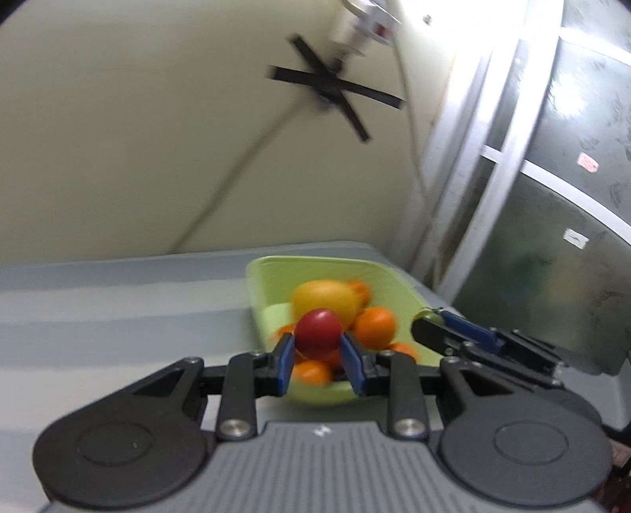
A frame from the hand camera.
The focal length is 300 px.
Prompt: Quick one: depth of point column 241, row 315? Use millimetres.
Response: 294mm or so.

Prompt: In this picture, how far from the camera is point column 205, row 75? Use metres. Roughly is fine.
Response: 0.29m from the camera.

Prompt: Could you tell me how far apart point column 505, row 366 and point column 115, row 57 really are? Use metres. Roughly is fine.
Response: I get 0.43m.

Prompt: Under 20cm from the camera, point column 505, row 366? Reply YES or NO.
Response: YES

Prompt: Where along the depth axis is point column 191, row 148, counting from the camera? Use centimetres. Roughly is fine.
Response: About 33cm.

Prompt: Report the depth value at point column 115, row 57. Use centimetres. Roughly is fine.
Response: I'd estimate 21cm.

